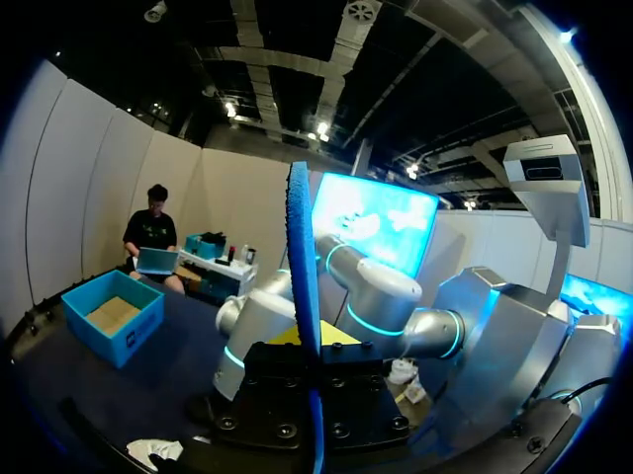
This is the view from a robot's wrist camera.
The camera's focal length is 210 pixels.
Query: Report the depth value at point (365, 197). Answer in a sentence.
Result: Point (365, 197) lies at roughly 1.661m from the camera.
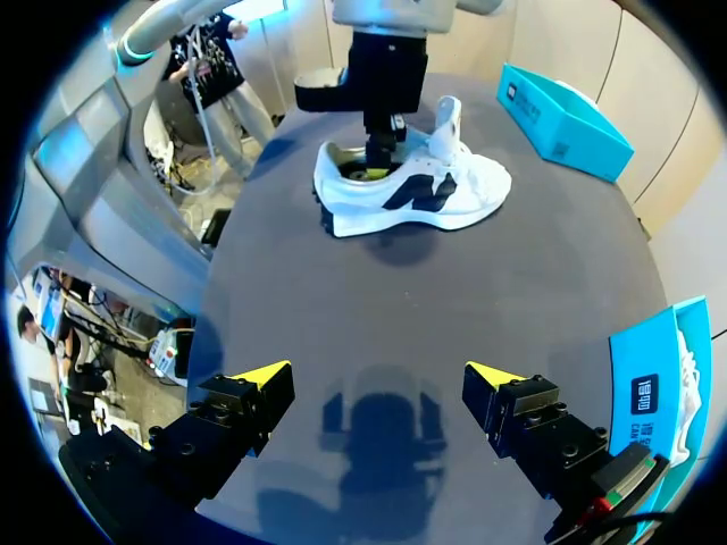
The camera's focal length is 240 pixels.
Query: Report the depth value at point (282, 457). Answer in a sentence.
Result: Point (282, 457) lies at roughly 0.209m from the camera.
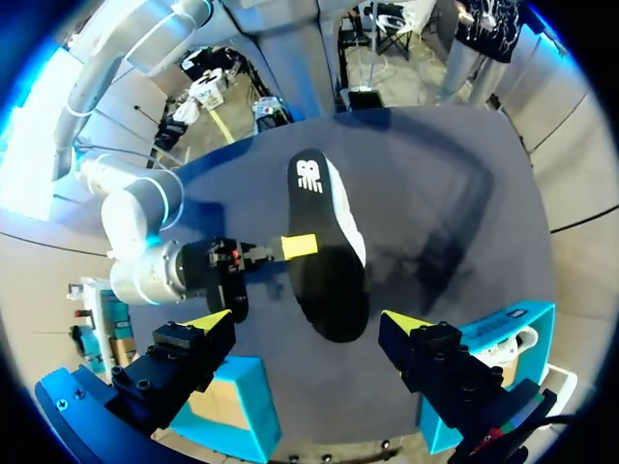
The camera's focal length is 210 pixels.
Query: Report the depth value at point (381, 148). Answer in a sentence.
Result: Point (381, 148) lies at roughly 0.481m from the camera.
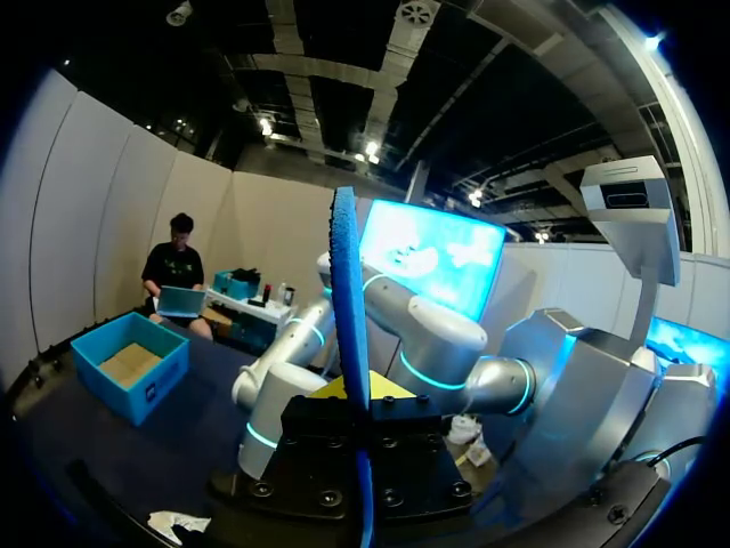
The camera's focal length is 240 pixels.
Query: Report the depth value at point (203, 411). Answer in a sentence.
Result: Point (203, 411) lies at roughly 0.549m from the camera.
